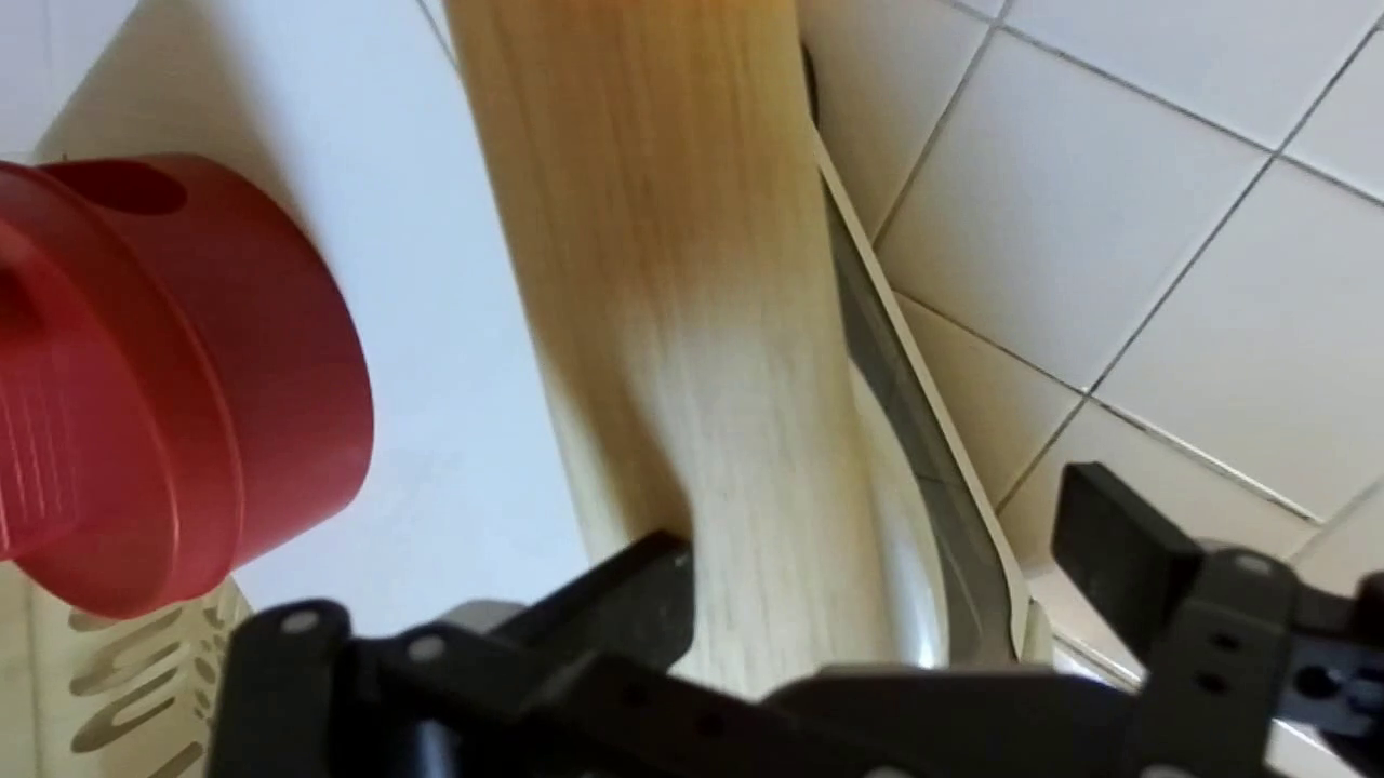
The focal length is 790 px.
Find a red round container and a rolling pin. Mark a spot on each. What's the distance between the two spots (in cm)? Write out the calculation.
Red round container: at (189, 419), depth ≈ 18.1 cm
Rolling pin: at (641, 95), depth ≈ 11.2 cm
Difference across the image ≈ 11.8 cm
Depth difference = 18.1 − 11.2 = 6.9 cm
Straight-line distance = √(difference across the image² + depth difference²) = √(11.8² + 6.9²) = 13.7 cm
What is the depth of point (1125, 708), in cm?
7.8
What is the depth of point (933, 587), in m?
0.18
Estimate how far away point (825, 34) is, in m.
0.34
